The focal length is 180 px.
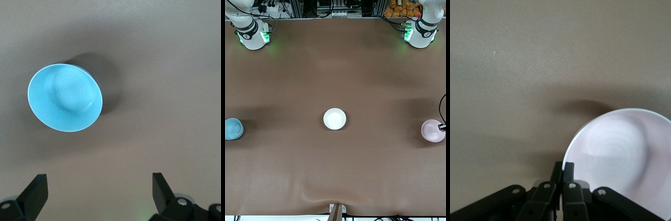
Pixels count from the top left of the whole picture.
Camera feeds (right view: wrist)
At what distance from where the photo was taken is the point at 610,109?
0.619 feet

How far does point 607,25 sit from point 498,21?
0.358 ft

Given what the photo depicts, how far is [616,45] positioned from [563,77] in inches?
2.48

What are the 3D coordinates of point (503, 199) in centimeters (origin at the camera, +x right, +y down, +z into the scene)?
(-3.3, 5.1, 10.4)

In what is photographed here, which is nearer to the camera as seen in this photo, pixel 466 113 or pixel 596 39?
pixel 596 39

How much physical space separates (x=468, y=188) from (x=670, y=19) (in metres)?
0.288

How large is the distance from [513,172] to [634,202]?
0.147 m

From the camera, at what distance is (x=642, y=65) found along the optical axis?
179mm

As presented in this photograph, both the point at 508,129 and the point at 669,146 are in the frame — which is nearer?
the point at 669,146

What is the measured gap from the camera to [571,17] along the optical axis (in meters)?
0.177

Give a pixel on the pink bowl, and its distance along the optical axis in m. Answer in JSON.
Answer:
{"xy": [634, 159], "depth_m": 0.186}

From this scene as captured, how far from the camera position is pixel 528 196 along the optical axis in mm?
114

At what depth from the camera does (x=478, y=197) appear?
216 mm

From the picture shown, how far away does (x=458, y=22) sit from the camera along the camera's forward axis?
0.187 meters

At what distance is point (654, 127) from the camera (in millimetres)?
162

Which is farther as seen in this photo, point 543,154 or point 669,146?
point 543,154

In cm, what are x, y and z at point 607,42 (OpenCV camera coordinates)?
(4.8, -6.9, 17.8)

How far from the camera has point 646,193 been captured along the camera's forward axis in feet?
0.564
